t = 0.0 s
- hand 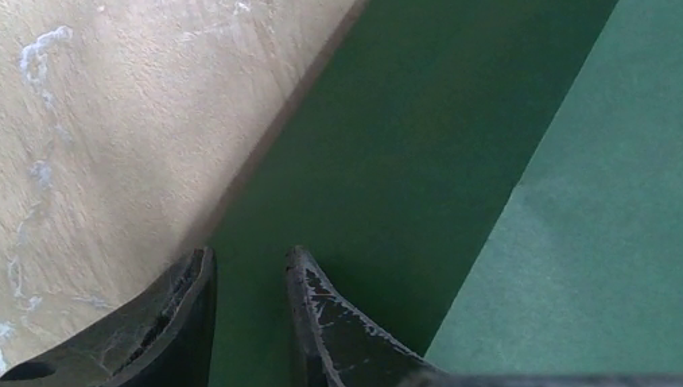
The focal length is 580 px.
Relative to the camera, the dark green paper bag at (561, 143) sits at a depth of 13.9 centimetres.
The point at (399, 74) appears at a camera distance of 17.3 centimetres.
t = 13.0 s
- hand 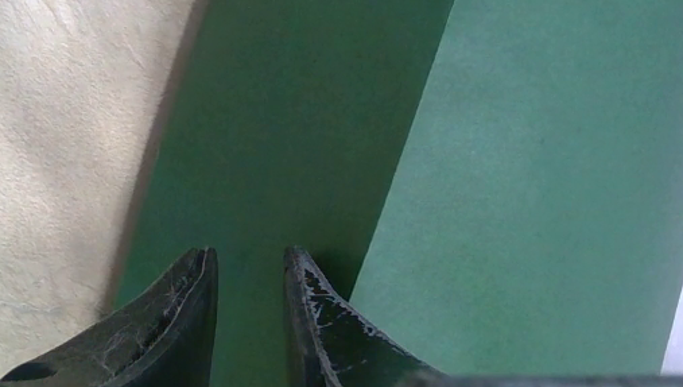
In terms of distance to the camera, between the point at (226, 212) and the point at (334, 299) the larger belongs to the point at (226, 212).
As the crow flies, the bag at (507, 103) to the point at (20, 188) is 13.7 centimetres.
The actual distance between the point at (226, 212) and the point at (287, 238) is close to 2.5 centimetres.
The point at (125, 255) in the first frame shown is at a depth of 17.9 centimetres.
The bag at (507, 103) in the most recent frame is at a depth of 14.4 centimetres.
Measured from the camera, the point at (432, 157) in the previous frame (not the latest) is 15.1 centimetres away.
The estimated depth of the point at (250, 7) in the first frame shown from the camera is 18.1 centimetres.
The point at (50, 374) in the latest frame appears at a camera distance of 6.8 centimetres.
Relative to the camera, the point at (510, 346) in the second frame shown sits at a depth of 17.1 centimetres.
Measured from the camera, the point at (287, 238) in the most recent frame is 14.5 centimetres away.
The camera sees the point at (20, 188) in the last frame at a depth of 16.2 centimetres.
